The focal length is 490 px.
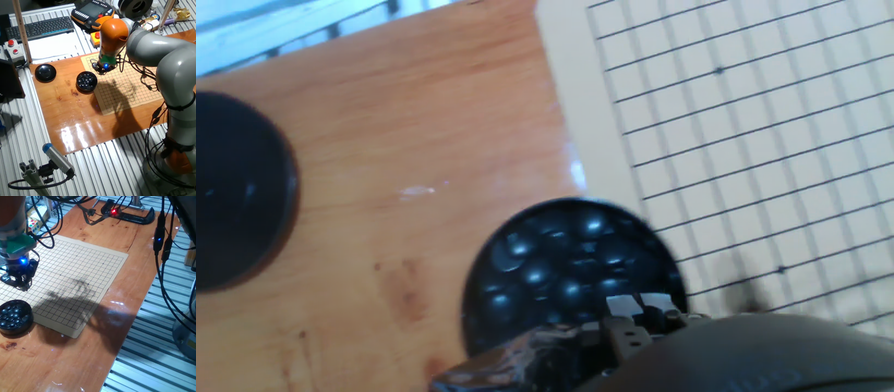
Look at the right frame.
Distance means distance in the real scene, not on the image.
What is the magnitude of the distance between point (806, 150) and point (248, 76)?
38.2 centimetres

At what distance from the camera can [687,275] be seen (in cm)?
32.0

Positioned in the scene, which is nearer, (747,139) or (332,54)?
(747,139)

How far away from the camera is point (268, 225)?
0.326 m

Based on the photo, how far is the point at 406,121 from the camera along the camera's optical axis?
1.112 ft

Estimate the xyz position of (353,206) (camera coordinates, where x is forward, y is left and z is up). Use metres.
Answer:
(0.336, 0.135, -0.005)

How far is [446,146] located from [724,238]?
0.635ft

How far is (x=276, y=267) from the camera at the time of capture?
0.336m

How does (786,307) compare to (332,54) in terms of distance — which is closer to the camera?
(786,307)

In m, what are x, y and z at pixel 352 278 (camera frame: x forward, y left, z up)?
(0.332, 0.134, -0.053)

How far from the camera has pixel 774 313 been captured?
31.6cm

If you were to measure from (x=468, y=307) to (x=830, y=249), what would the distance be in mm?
230

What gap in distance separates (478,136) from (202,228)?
197mm

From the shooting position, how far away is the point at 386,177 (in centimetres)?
33.6

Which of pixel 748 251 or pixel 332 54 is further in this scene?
pixel 332 54

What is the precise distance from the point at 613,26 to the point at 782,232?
17.6cm

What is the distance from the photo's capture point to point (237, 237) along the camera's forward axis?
33.0cm

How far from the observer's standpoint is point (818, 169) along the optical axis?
0.321 meters

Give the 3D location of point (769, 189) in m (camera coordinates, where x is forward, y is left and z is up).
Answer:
(0.321, -0.141, 0.007)

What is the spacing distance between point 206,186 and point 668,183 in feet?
1.026

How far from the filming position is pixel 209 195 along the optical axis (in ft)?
1.105
